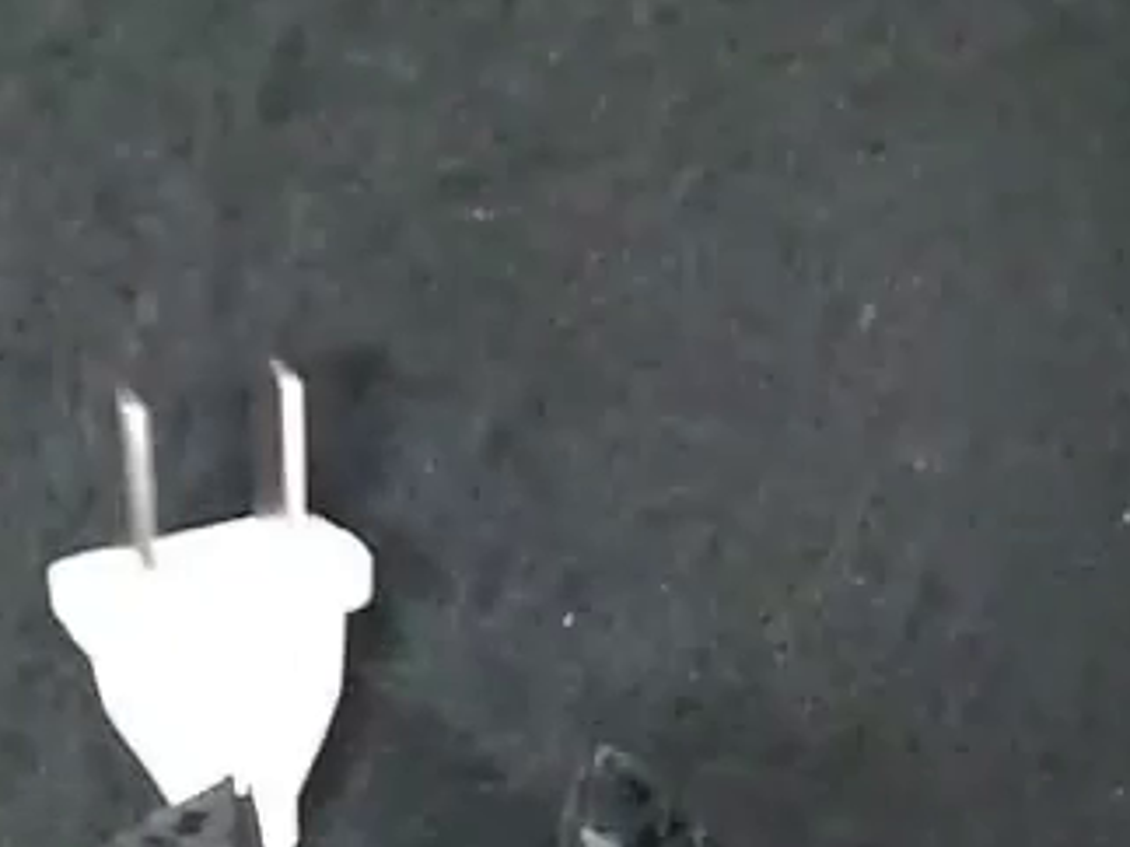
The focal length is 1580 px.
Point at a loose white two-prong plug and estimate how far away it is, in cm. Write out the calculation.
Location: (211, 638)
Edges: (106, 717), (349, 617)
Apparent size = √((349 - 106)² + (717 - 617)²) = 263 px
Actual size ≈ 2.2 cm
Depth = focal length × actual size / apparent size = 1580 × 2.2 / 263 = 13.2 cm
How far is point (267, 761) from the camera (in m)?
0.14
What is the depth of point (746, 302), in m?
0.13
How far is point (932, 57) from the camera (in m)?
0.13
